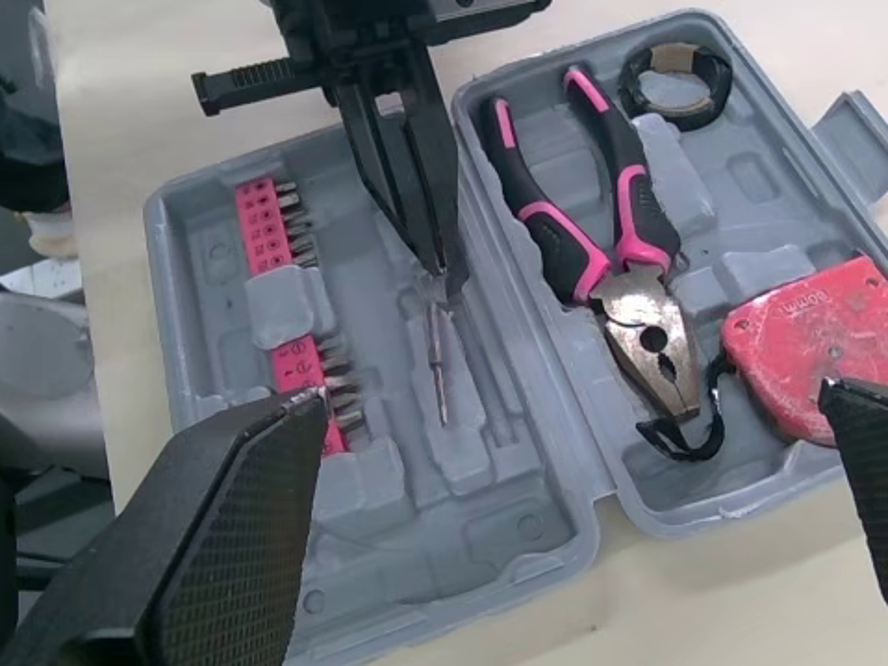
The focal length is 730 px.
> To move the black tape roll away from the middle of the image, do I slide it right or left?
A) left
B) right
B
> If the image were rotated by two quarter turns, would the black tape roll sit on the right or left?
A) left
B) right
A
